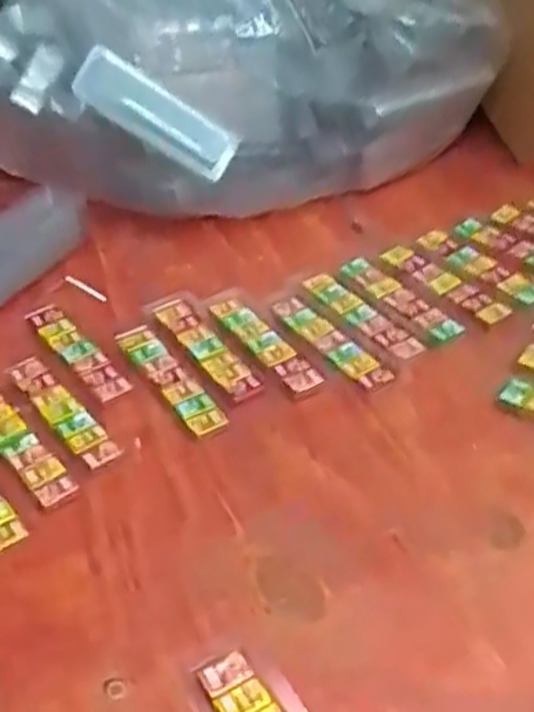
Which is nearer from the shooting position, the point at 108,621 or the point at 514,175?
the point at 108,621

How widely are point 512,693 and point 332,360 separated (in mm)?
258

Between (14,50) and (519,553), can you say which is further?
(14,50)

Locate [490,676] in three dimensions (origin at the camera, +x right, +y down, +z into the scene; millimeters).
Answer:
(112, 162, 433)

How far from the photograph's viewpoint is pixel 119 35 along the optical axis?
2.681ft

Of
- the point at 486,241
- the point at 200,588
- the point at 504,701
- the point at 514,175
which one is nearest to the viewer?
the point at 504,701

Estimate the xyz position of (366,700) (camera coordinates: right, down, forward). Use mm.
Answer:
(49, 170, 421)

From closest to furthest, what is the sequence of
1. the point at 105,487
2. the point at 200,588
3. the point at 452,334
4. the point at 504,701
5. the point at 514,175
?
1. the point at 504,701
2. the point at 200,588
3. the point at 105,487
4. the point at 452,334
5. the point at 514,175

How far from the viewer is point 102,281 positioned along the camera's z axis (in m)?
0.75

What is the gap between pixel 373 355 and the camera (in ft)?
2.03

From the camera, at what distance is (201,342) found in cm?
63.3

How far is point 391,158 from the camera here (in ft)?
2.63

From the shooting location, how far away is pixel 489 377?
601 millimetres

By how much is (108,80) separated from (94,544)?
364 mm

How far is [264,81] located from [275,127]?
0.128 ft

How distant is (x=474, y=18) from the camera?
2.471 feet

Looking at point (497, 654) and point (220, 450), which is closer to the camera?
point (497, 654)

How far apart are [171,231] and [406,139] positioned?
0.23 meters

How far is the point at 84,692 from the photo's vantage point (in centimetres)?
42.6

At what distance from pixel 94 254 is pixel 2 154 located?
21.2 cm

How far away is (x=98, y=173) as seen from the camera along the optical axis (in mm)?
879

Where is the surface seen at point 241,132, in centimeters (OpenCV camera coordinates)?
(-2.2, -19.0, 74.6)

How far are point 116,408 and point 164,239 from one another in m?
0.22
